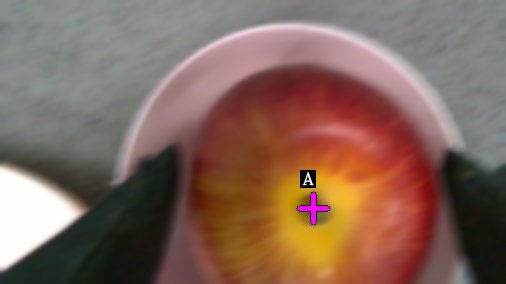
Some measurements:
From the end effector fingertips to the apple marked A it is 0.021 m.
